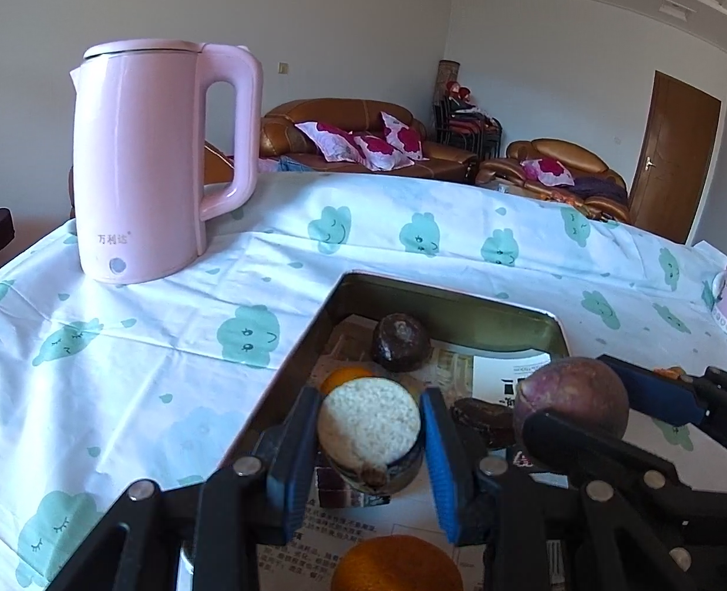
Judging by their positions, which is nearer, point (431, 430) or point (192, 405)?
point (431, 430)

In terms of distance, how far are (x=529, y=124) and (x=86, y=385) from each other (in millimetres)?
4451

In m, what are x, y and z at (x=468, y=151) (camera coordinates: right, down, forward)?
(1.062, -1.467, 3.340)

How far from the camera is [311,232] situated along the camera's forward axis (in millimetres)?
372

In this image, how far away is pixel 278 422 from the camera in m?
0.159

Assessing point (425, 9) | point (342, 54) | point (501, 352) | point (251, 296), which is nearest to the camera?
point (501, 352)

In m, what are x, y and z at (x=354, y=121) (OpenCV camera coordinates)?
(-0.078, -1.397, 2.656)

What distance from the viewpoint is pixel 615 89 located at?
2.760 metres

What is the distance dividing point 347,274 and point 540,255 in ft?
0.864

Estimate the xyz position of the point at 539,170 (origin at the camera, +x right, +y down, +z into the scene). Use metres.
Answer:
(1.637, -1.188, 2.935)

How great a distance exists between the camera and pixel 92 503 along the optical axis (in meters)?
0.114

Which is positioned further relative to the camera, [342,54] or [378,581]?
[342,54]

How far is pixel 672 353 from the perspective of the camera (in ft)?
0.860

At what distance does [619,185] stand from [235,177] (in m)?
3.817

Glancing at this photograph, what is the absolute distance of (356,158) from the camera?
2204 millimetres

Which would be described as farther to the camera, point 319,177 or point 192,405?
point 319,177

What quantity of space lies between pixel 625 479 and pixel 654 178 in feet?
14.653

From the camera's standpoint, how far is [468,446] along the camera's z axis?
85 millimetres

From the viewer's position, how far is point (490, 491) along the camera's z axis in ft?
0.223

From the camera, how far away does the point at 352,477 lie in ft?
0.316

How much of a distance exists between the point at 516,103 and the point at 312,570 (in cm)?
452.7

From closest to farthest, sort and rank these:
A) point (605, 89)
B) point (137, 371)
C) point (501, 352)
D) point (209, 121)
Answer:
point (137, 371) < point (501, 352) < point (209, 121) < point (605, 89)

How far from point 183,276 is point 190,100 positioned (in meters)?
0.159
